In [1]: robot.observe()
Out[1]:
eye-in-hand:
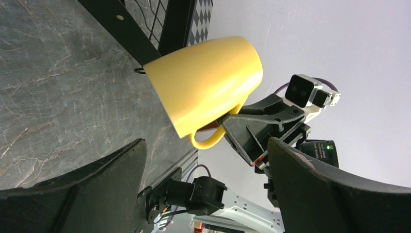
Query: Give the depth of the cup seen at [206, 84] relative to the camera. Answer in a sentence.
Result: In camera coordinates, the cup seen at [206, 84] has a depth of 18.3 cm.
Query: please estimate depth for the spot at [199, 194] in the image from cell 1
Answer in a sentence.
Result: Measured from the camera, the spot at [199, 194] in the image from cell 1 is 49.5 cm away.
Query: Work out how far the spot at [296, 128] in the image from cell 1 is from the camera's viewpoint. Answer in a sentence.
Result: The estimated depth of the spot at [296, 128] in the image from cell 1 from the camera is 28.5 cm.
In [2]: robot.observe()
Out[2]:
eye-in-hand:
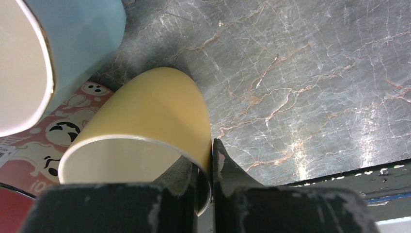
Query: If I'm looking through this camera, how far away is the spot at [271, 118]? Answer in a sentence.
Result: The depth of the spot at [271, 118] is 21.6 cm.
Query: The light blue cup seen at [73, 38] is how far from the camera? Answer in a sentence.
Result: Seen from the camera, the light blue cup seen at [73, 38] lies at a depth of 8.3 cm.
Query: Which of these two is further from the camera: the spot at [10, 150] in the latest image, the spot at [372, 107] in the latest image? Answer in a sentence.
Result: Comparing the spot at [10, 150] in the latest image with the spot at [372, 107] in the latest image, the object at greater depth is the spot at [372, 107] in the latest image.
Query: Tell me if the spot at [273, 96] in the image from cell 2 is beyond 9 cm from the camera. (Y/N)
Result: Y
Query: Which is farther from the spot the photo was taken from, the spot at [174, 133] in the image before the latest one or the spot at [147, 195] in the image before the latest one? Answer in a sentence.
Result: Of the spot at [174, 133] in the image before the latest one and the spot at [147, 195] in the image before the latest one, the one sitting further away is the spot at [174, 133] in the image before the latest one.
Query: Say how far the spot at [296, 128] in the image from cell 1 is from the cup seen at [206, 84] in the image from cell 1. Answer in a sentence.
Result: The 3D distance between the spot at [296, 128] in the image from cell 1 and the cup seen at [206, 84] in the image from cell 1 comes to 16.6 cm.
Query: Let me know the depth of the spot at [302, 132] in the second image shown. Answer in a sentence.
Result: Seen from the camera, the spot at [302, 132] in the second image shown lies at a depth of 22.6 cm.
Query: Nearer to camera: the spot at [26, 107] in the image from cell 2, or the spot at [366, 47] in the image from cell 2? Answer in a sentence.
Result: Between the spot at [26, 107] in the image from cell 2 and the spot at [366, 47] in the image from cell 2, the one more in the foreground is the spot at [26, 107] in the image from cell 2.
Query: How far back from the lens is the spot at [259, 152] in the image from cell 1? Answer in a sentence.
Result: The spot at [259, 152] in the image from cell 1 sits 27.2 cm from the camera.
